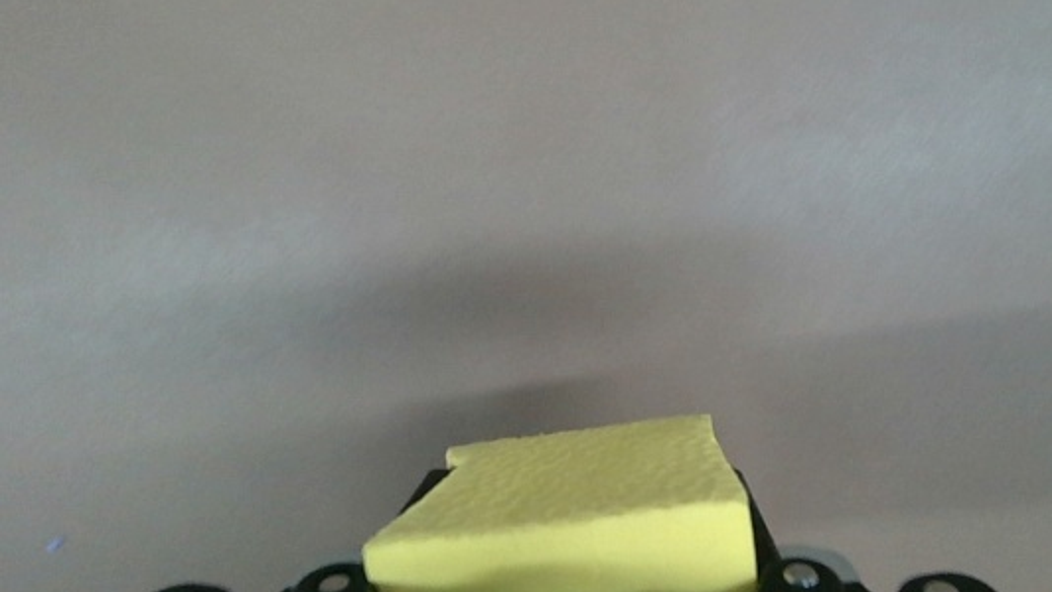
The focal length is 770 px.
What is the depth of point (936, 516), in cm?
26.8
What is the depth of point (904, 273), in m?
0.270
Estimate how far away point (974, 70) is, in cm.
26.8
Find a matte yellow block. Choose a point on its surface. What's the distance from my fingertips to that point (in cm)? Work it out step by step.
Where the fingertips would meet: at (586, 498), depth ≈ 16.4 cm
Matte yellow block: at (577, 561), depth ≈ 11.6 cm
Forward = object depth - fingertip depth = 11.6 - 16.4 = -4.8 cm
Right of the fingertips ≈ 0.2 cm
Down from the fingertips ≈ -0.8 cm
Total distance = sqrt(forward^2 + right^2 + down^2) = sqrt((-4.8)^2 + 0.2^2 + (-0.8)^2) = 4.9 cm
